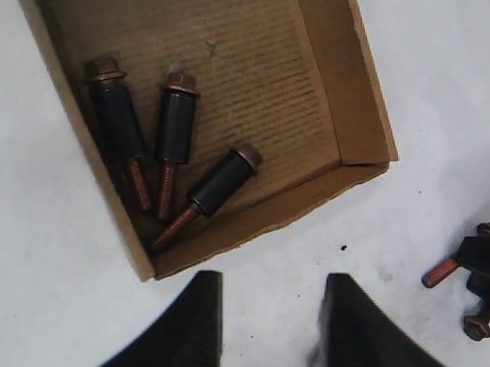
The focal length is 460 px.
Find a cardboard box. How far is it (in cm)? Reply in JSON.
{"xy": [353, 90], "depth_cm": 26.8}
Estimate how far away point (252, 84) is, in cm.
26.9
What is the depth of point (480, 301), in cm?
36.5
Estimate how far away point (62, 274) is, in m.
0.229
